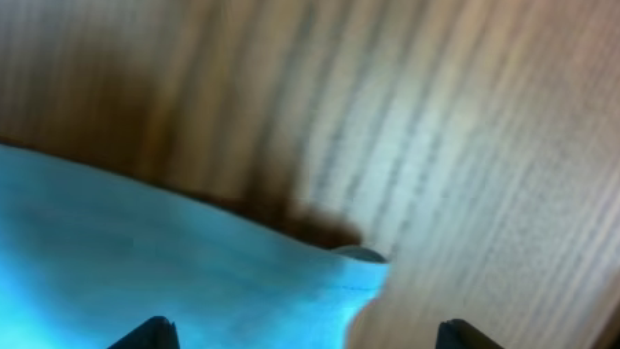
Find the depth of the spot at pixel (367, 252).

0.141 m

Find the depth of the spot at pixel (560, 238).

0.162 m

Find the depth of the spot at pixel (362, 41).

0.118 m

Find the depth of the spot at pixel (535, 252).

0.161 m

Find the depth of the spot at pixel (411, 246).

0.145 m

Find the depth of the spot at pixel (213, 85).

0.112 m

